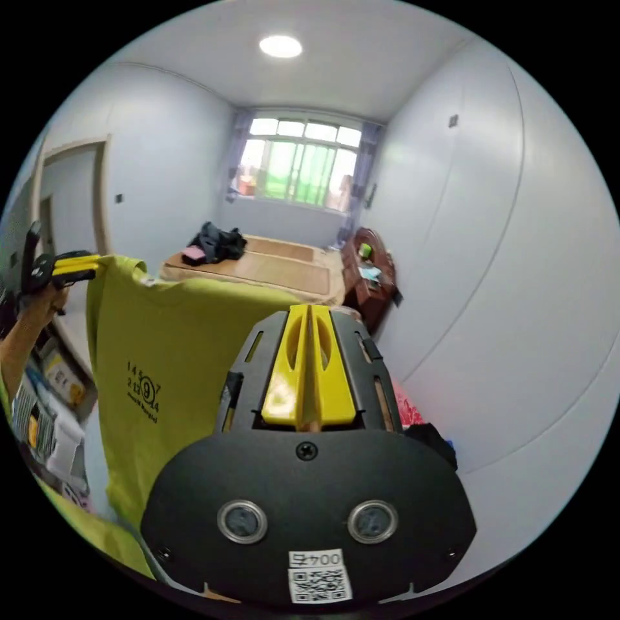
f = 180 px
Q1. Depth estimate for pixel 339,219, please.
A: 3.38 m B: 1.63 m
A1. A

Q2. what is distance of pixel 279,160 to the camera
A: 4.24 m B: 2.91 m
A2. B

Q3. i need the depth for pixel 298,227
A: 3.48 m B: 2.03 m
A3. A

